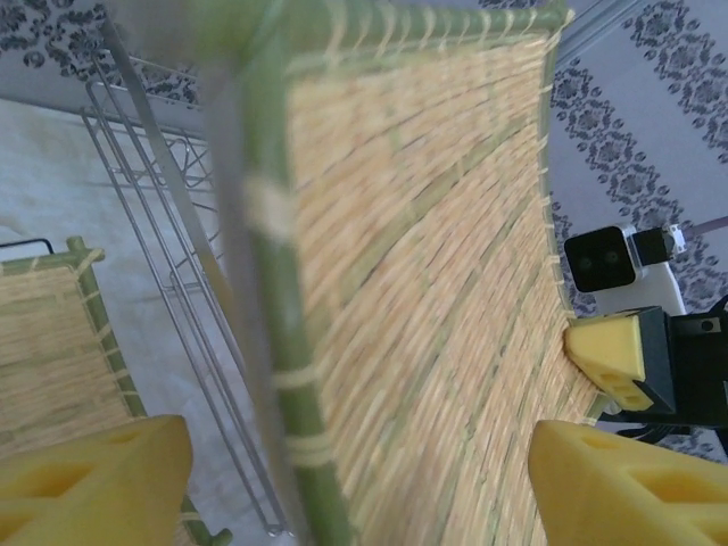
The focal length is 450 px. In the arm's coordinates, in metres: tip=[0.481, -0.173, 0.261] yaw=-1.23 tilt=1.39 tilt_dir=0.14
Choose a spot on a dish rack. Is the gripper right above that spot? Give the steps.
Dish rack: pixel (130, 142)
Going straight down, the gripper lands: below the image
Gap right in the image ≈ -0.080 m
Gap up in the image ≈ 0.347 m
Image right, in the arm's axes = (cos(yaw), sin(yaw)) = (cos(-1.23), sin(-1.23)) = (0.334, -0.942)
Image up, in the arm's axes = (-sin(yaw), cos(yaw)) = (0.942, 0.334)
Move = gap right × image right + gap up × image up = -0.080 × (0.334, -0.942) + 0.347 × (0.942, 0.334) = (0.300, 0.191) m
Goal = tip + move = (0.481, -0.173) + (0.300, 0.191) = (0.781, 0.018) m
Length of the move = √(0.300² + 0.191²) = 0.356 m
Lined up (within 0.02 m)? 0.356 ≥ 0.02, so no
